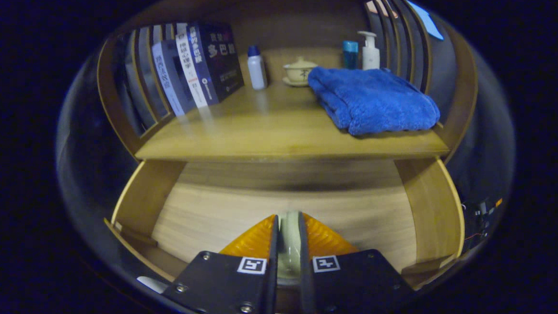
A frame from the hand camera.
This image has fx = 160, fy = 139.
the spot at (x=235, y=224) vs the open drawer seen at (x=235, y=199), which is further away the open drawer seen at (x=235, y=199)
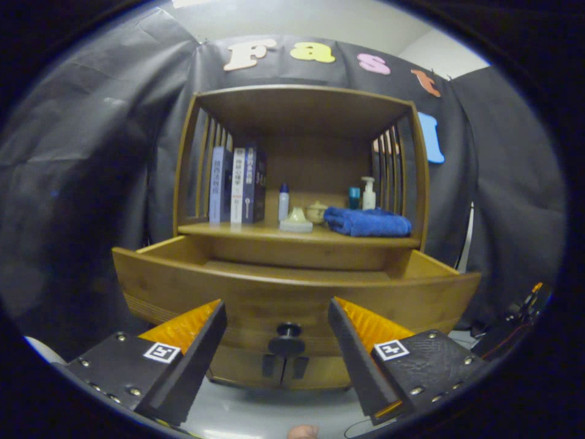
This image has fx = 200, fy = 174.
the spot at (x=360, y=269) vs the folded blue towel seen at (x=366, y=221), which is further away the spot at (x=360, y=269)
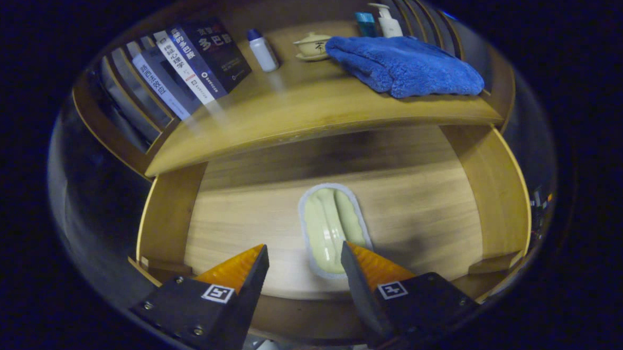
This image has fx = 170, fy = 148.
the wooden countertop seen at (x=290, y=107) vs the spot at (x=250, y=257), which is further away the wooden countertop seen at (x=290, y=107)
